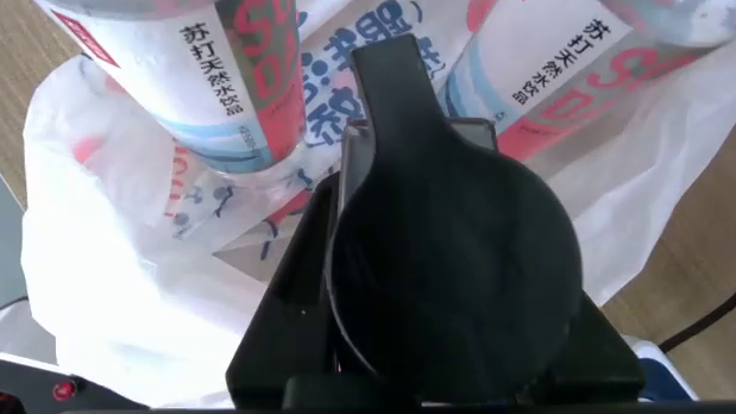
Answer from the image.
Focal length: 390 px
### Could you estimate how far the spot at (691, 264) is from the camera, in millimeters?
238 millimeters

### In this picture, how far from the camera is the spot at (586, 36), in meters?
0.095 meters

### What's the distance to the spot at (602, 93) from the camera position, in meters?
0.112 meters

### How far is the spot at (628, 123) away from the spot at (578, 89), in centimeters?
15.3 centimeters

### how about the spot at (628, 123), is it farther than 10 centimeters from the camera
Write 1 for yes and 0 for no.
1

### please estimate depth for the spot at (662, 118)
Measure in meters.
0.220 meters

